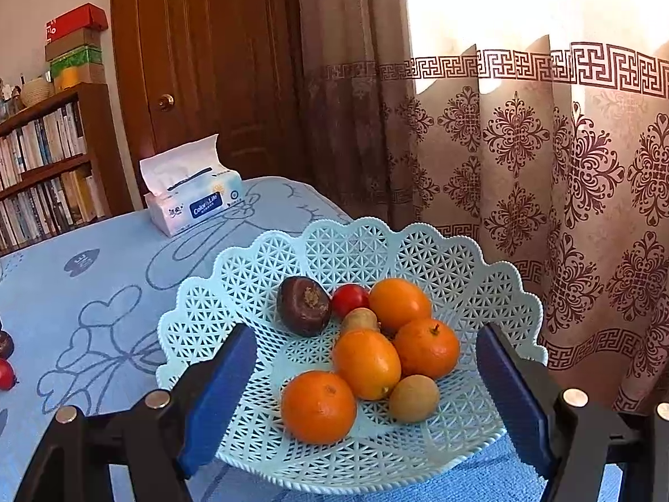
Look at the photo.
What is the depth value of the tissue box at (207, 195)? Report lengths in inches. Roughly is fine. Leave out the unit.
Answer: 17
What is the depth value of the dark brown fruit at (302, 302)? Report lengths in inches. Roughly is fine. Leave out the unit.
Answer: 9
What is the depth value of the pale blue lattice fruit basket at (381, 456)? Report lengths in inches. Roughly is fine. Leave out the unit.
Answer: 6
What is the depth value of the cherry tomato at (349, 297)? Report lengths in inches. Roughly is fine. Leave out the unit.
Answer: 10
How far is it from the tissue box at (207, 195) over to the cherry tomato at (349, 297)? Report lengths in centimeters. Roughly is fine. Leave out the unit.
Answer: 29
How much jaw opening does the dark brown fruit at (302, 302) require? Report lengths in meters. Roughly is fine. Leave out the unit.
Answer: 0.04
